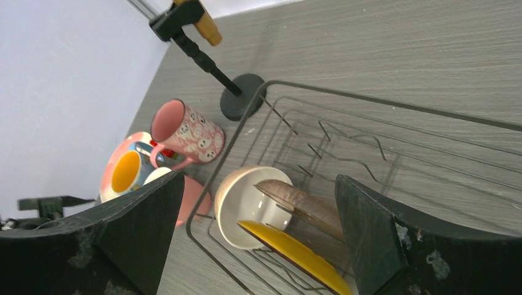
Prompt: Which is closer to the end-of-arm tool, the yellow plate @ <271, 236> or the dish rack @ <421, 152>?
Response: the yellow plate

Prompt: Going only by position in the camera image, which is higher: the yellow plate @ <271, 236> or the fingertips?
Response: the fingertips

